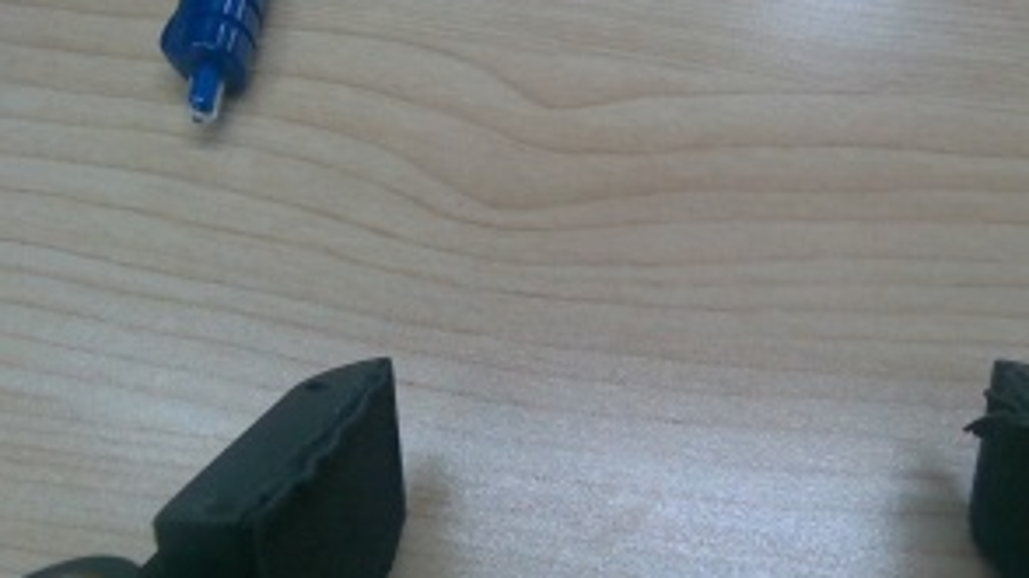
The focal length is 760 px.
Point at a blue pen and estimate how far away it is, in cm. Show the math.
Position in the image: (211, 29)
Edge pixels: (174, 16), (255, 36)
Apparent size = √((255 - 174)² + (36 - 16)²) = 83 px
Real size ≈ 1.5 cm
Depth = focal length · real size / apparent size = 760 · 1.5 / 83 = 13.7 cm
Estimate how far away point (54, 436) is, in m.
0.11
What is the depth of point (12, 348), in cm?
11.6
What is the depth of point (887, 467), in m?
0.11
